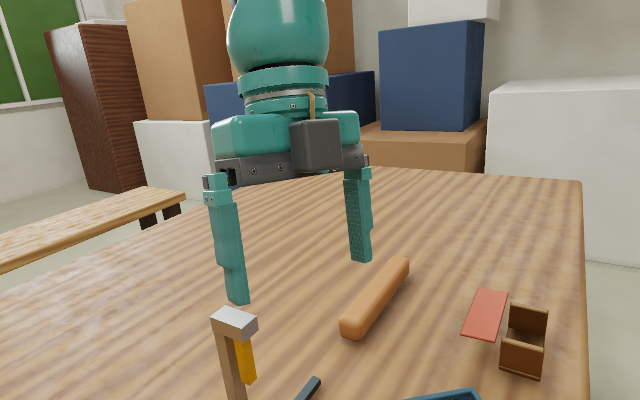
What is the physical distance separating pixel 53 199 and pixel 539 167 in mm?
5194

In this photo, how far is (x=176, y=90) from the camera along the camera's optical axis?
156.46 inches

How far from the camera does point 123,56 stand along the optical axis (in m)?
4.42

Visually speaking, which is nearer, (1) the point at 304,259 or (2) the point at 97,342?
(2) the point at 97,342

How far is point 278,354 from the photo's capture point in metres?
0.66

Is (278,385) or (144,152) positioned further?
(144,152)

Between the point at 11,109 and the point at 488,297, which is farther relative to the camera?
the point at 11,109

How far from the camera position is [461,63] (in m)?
2.67

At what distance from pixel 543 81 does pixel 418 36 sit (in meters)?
0.97

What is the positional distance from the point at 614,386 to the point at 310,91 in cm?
191.8

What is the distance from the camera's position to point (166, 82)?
158.04 inches

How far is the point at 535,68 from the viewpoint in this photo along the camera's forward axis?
123.08 inches

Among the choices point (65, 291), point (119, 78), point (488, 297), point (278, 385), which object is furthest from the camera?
point (119, 78)

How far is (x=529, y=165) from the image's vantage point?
7.964 feet

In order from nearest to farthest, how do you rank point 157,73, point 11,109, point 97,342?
1. point 97,342
2. point 157,73
3. point 11,109

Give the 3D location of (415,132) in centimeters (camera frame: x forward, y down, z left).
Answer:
(295.2, -51.6, -73.0)

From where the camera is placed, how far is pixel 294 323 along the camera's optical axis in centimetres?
73.1

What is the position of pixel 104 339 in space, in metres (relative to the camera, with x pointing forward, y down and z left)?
(0.732, 0.264, 0.408)

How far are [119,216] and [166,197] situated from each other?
0.29 meters

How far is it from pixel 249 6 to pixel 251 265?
2.530ft

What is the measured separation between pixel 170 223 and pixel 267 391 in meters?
0.84

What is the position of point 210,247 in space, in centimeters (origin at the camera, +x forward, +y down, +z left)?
(107.8, 13.3, 30.6)

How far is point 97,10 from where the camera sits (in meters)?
5.38
